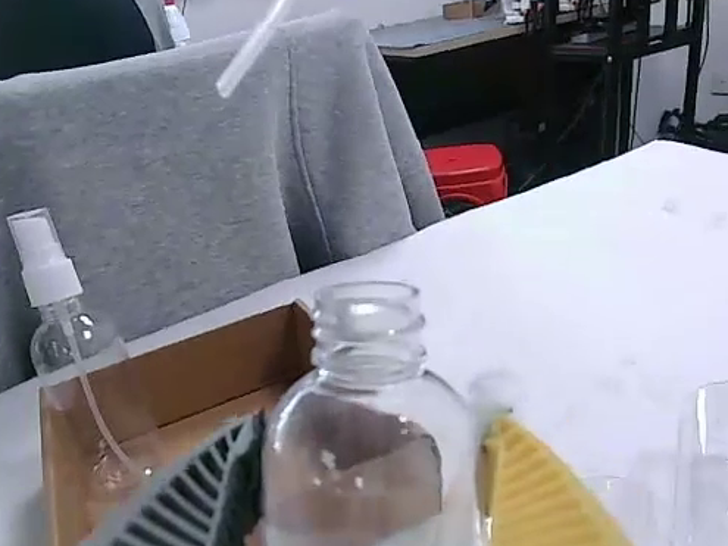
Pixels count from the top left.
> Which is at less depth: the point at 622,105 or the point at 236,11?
Should be the point at 622,105.
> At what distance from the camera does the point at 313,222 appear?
Close to 25.7 inches.
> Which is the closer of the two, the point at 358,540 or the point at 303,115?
The point at 358,540, I think.
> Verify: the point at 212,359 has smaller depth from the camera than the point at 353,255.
yes
